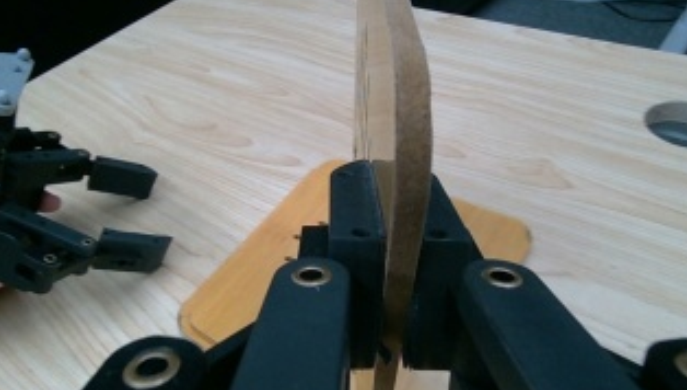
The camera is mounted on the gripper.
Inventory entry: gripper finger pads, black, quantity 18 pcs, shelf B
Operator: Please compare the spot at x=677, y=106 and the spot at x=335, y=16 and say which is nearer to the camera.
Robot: The spot at x=677, y=106
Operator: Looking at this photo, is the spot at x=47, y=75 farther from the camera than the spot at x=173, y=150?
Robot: Yep
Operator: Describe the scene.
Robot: A black gripper holds a thin brown panel upright, seen edge-on, above a light wood-grain table. A flat wooden board with rounded corners lies on the table beneath it. Another black gripper is visible at the left, and there is a round hole in the table at the right.
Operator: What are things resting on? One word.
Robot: Table
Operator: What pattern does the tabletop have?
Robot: Light wood grain
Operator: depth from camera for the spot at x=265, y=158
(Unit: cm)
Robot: 34.4 cm
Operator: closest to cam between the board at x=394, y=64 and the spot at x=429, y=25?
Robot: The board at x=394, y=64
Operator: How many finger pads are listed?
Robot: The entry lists 18 pcs of finger pads.
